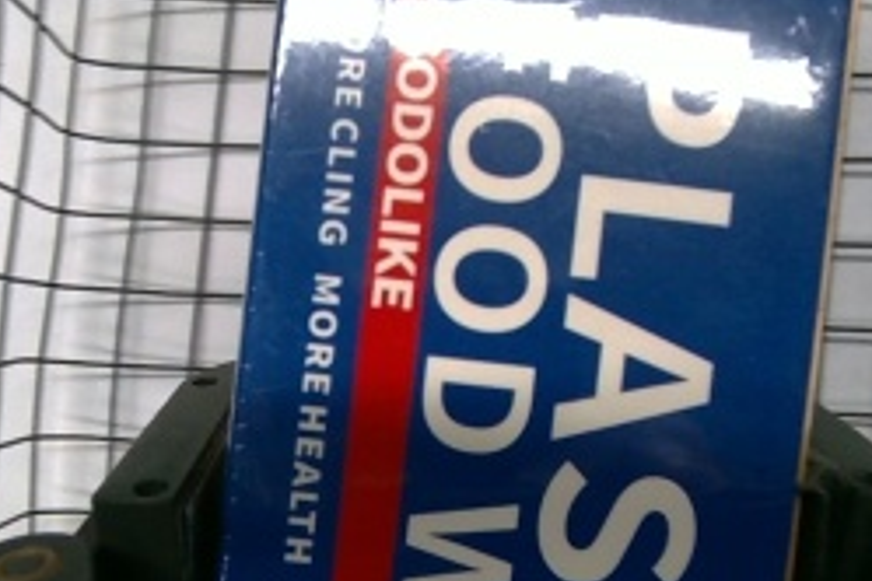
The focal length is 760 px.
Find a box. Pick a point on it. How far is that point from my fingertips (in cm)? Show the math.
Where the fingertips would meet: at (472, 401), depth ≈ 11.2 cm
Box: at (544, 225), depth ≈ 6.6 cm
Forward = object depth − fingertip depth = 6.6 − 11.2 = -4.6 cm
Right of the fingertips ≈ 0.3 cm
Down from the fingertips ≈ -1.8 cm
Straight-line distance = √(forward² + right² + down²) = √((-4.6)² + 0.3² + (-1.8)²) = 4.9 cm
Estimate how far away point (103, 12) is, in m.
0.138
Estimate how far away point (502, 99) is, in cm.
6.4
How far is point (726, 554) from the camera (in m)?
0.068
